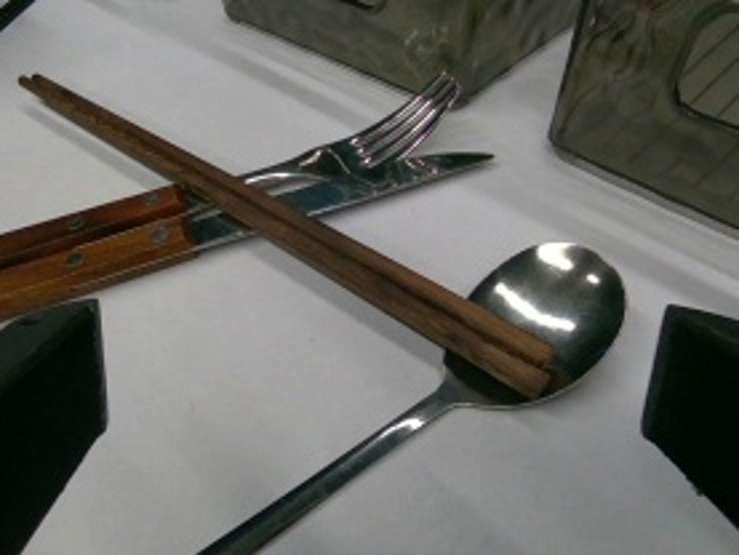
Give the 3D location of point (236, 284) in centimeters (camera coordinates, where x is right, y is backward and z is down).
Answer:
(-4.2, -17.7, 0.2)

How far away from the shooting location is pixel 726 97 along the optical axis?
0.205m

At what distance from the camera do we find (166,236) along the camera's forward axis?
0.179m

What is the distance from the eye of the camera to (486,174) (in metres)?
0.206

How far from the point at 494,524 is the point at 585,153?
0.128m

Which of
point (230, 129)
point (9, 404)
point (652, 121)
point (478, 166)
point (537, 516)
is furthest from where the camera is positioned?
point (230, 129)

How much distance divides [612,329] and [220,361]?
10.2 centimetres

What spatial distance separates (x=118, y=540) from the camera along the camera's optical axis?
0.128m

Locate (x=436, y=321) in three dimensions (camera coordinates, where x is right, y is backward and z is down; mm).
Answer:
(17, -154, 12)

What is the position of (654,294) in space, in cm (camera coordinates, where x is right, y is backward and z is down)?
(8.0, -17.2, 0.5)

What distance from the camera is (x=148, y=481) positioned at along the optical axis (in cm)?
13.7

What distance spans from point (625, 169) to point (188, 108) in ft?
0.560

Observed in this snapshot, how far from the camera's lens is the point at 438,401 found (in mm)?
149

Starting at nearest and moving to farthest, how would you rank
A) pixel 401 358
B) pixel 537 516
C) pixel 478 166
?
1. pixel 537 516
2. pixel 401 358
3. pixel 478 166

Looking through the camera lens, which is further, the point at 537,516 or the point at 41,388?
the point at 537,516

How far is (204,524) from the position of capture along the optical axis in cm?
13.1

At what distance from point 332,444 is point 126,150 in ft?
0.476

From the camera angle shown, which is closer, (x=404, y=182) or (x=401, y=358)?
(x=401, y=358)

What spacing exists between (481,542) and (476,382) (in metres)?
0.039

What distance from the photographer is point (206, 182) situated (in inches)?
7.60

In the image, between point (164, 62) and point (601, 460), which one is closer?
point (601, 460)

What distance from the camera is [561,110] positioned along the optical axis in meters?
0.201
